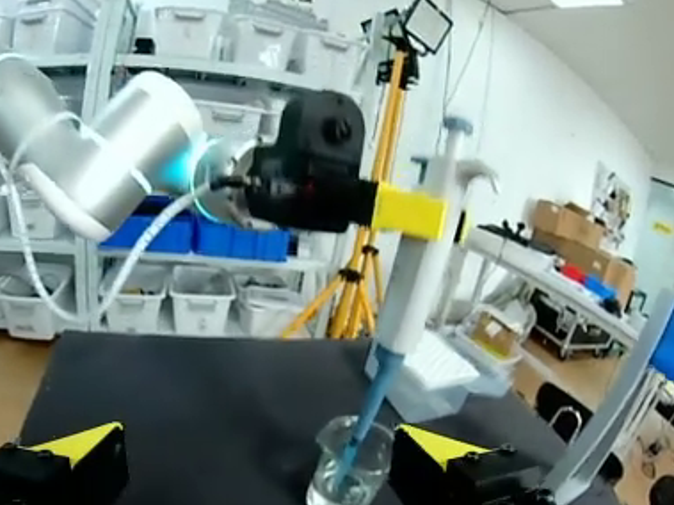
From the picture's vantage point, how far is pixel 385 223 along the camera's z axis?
0.212 m

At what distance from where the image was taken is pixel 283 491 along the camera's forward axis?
0.288m

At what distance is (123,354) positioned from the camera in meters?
0.417

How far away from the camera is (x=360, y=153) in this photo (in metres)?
0.295

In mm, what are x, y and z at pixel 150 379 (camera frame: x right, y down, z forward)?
(-220, 150, 388)

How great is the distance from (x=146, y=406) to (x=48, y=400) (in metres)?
0.115

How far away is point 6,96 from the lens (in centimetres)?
23.8

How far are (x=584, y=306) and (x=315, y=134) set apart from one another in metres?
1.838

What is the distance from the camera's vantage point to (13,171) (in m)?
0.261

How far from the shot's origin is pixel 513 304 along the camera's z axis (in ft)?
9.064

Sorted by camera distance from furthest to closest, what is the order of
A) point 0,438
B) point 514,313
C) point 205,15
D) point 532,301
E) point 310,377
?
point 532,301, point 514,313, point 205,15, point 0,438, point 310,377

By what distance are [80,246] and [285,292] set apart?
1.065 m

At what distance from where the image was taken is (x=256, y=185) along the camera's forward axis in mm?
292

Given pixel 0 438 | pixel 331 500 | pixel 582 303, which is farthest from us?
pixel 582 303

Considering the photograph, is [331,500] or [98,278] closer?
[331,500]

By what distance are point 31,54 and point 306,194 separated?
1.671 m

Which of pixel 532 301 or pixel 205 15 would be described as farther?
pixel 532 301

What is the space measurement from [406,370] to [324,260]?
1439mm

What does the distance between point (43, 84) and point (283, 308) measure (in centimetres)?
157.8

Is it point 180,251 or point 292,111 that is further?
point 180,251

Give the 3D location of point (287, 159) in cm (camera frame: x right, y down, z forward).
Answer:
(-3.6, -7.1, 27.6)

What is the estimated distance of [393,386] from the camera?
1.516ft

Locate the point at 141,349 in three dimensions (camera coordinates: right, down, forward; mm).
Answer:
(-259, 127, 440)
